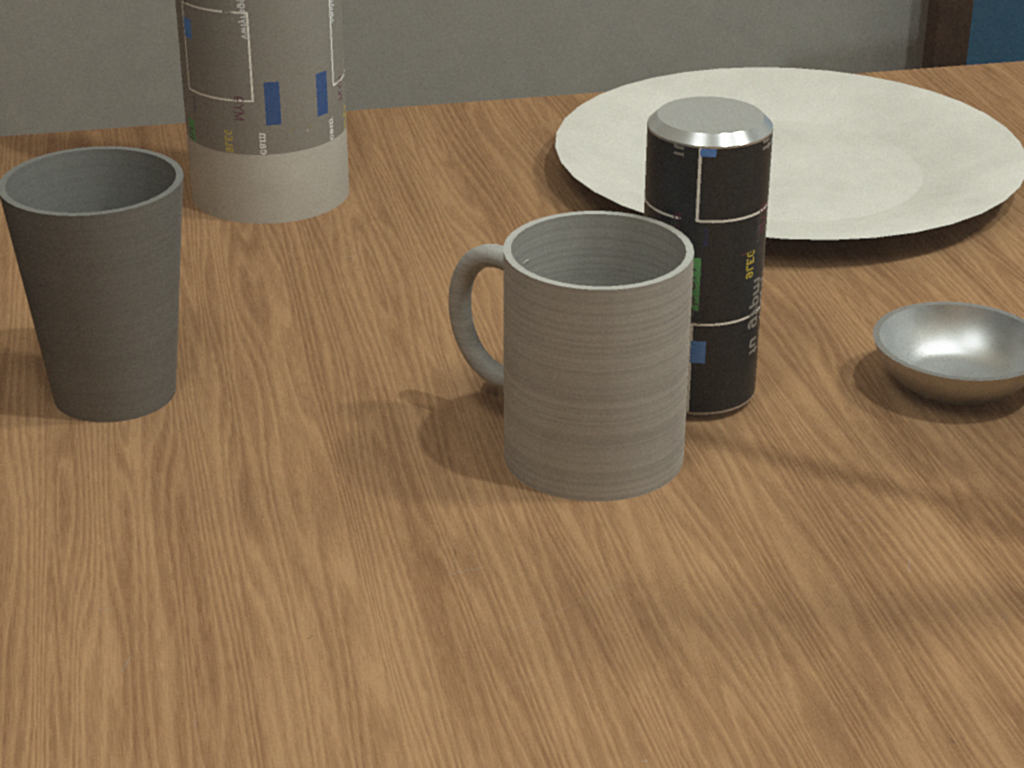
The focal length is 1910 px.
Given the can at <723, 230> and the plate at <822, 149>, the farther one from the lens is the plate.
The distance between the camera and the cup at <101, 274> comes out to eighty centimetres.
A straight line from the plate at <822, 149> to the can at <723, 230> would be thirty-four centimetres long.
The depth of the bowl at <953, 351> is eighty-nine centimetres.
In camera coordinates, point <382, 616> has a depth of seventy-one centimetres.
